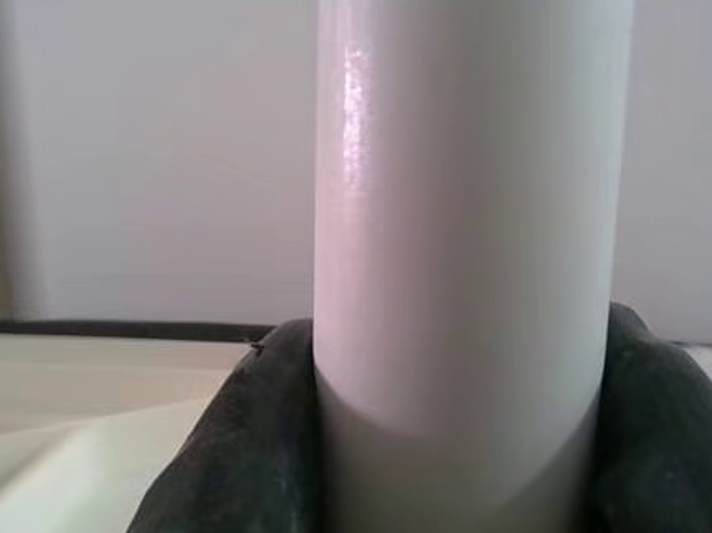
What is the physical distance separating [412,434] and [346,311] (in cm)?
1.4

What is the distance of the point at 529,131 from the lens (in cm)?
6.2

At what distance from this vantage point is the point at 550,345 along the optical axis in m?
0.064

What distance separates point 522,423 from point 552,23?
1.47 inches

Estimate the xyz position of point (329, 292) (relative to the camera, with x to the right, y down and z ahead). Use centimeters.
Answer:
(-0.3, 0.3, 7.1)

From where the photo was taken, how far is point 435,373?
0.208 feet

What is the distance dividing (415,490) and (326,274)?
2.4cm

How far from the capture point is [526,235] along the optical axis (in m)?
0.062

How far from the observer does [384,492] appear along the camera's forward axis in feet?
0.218

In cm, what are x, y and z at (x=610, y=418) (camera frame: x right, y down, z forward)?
(2.6, 1.6, 6.7)

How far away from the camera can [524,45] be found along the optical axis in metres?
0.061

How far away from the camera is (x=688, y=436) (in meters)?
0.059

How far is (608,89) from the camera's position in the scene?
6.5cm

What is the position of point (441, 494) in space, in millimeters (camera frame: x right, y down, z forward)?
(8, 22, 64)

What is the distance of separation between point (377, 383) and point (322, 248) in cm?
1.6

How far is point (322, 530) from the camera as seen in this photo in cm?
7.2

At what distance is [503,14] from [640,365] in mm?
37
